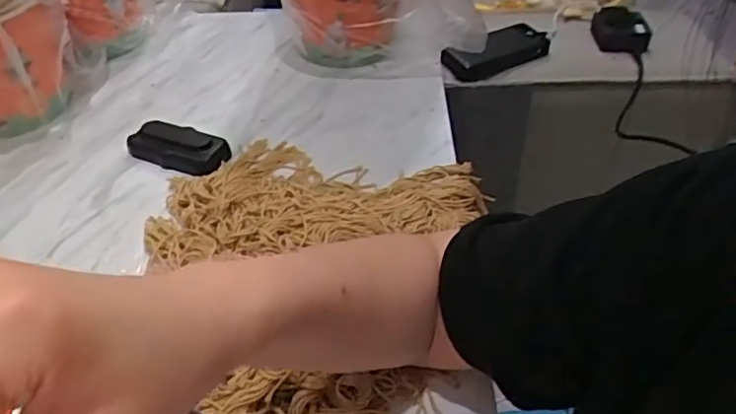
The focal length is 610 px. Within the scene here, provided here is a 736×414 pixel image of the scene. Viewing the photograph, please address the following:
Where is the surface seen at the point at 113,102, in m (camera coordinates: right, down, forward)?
(-0.305, -0.126, 0.729)

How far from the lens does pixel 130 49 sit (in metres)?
0.805

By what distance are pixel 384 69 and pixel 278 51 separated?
0.508ft

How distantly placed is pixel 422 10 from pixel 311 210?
31.7cm

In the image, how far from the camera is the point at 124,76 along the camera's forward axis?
0.774 metres

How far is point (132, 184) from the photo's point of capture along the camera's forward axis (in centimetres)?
61.4

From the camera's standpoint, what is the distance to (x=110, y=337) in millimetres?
175

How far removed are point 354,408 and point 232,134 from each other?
35.6 cm

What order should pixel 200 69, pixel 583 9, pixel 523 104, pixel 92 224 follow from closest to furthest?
pixel 92 224 → pixel 200 69 → pixel 523 104 → pixel 583 9

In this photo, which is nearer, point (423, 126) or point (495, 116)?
point (423, 126)

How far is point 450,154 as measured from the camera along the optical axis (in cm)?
64.1

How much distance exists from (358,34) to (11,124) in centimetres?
39.9

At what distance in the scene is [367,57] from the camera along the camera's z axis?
2.430 feet

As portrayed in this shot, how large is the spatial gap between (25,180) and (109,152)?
86mm

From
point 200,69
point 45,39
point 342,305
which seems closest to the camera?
point 342,305

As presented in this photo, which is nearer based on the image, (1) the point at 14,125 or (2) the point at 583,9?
(1) the point at 14,125

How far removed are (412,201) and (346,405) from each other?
0.204 metres

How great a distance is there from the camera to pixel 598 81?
88.1cm

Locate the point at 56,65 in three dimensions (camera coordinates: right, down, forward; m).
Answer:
(-0.342, -0.155, 0.667)

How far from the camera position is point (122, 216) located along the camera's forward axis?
0.581 m

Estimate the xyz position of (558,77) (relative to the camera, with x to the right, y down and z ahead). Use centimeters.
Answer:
(27.7, -18.8, 88.0)

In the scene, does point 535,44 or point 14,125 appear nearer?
point 14,125

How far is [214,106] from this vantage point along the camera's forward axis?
725 mm
